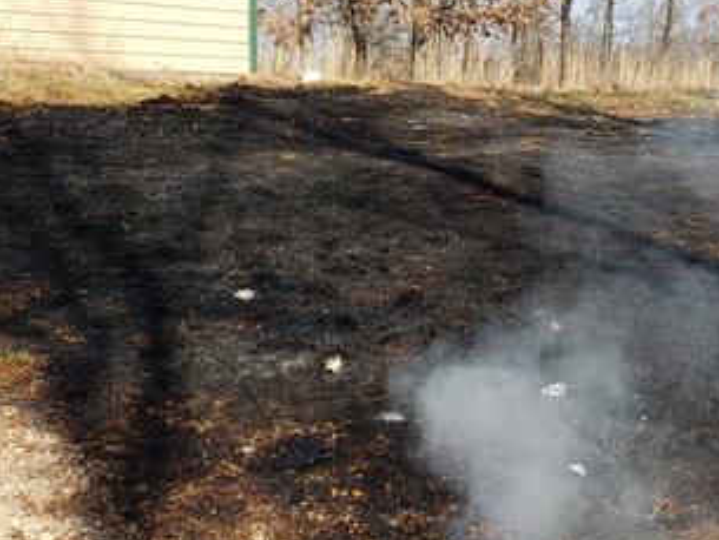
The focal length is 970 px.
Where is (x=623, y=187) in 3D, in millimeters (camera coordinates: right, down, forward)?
(1554, -487, 5586)

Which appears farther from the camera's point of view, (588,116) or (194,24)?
(194,24)

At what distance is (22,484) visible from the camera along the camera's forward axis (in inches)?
105

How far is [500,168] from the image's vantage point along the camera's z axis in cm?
601

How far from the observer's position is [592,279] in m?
4.08

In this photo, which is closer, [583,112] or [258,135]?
[258,135]

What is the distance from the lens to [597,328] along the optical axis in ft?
11.9

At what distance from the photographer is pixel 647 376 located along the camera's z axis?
3248 mm

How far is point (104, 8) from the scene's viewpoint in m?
10.5

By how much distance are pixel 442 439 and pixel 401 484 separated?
0.28 m

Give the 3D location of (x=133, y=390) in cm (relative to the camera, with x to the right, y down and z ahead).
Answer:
(-71, 38, 316)

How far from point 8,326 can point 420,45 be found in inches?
491

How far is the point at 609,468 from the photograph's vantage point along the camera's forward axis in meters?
2.70

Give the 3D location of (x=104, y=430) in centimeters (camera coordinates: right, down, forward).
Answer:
(-74, 46, 293)

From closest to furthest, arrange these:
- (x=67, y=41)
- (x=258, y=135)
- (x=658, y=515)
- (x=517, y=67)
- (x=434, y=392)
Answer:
1. (x=658, y=515)
2. (x=434, y=392)
3. (x=258, y=135)
4. (x=67, y=41)
5. (x=517, y=67)

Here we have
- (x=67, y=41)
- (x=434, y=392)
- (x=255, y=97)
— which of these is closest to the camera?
(x=434, y=392)

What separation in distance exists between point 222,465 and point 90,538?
43cm

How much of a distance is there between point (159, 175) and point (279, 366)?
2.55 m

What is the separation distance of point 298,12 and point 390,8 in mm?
1490

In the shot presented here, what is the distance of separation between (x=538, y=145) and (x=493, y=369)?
3.92 meters

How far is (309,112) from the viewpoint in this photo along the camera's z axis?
308 inches

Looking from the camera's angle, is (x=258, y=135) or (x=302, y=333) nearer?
(x=302, y=333)

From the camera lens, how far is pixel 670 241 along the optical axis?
455cm
